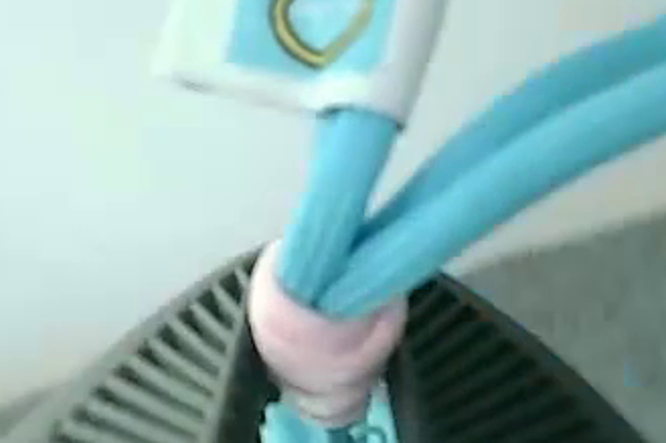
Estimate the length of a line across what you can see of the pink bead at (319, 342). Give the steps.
Real size: about 1.7 cm
Endpoints: (252, 313), (383, 370)
Size in the image = sqrt((383 - 252)^2 + (370 - 313)^2) = 143 px
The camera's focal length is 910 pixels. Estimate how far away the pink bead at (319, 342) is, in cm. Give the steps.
Distance = focal length * real size / size in the image = 910 * 1.7 / 143 = 10.8 cm
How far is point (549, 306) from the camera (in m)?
0.48
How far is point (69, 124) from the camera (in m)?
0.50
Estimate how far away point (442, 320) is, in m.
0.10
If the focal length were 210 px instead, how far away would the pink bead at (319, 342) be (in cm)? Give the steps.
Distance = focal length * real size / size in the image = 210 * 1.7 / 143 = 2.5 cm
